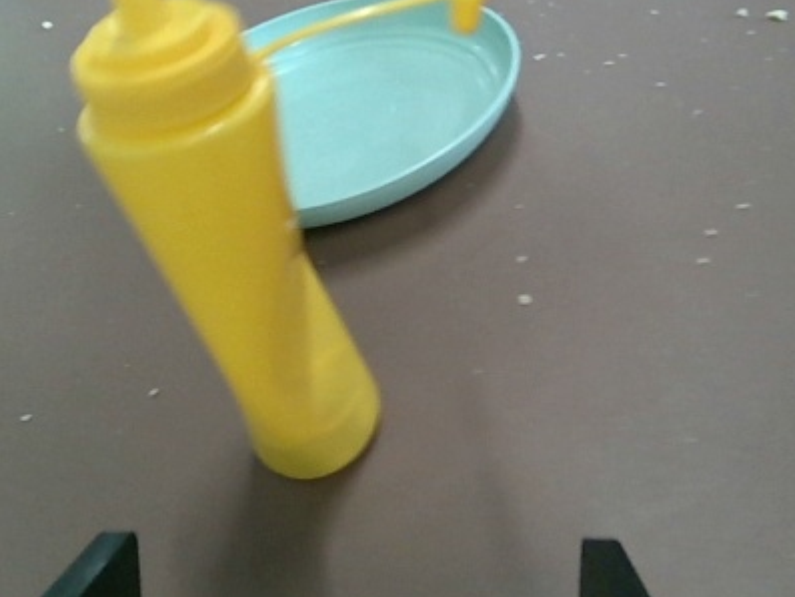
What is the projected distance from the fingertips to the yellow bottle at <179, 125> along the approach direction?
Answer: About 1.6 cm along the axis.
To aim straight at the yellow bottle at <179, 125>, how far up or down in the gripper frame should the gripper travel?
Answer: Offset is 9.1 cm up.
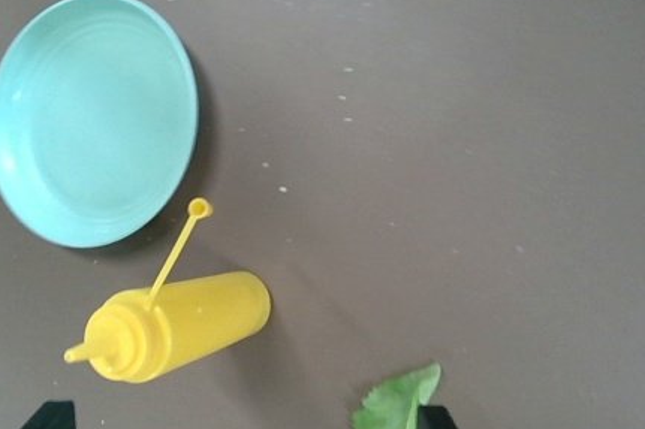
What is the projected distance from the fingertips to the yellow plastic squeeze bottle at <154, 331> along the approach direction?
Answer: About 12.4 cm along the axis.
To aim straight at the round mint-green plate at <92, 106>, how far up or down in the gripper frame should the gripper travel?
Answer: Offset is 10.5 cm up.
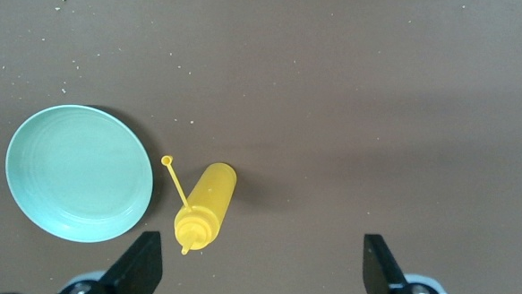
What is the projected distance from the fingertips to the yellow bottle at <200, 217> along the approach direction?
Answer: About 18.2 cm along the axis.
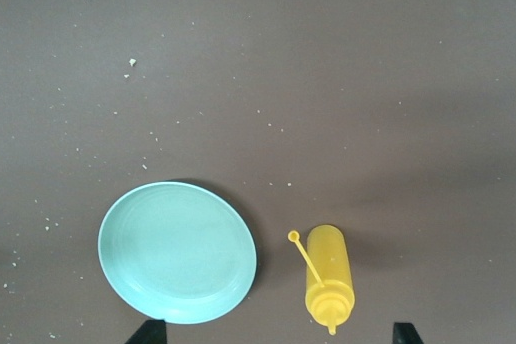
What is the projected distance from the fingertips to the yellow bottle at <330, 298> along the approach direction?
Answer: About 18.9 cm along the axis.
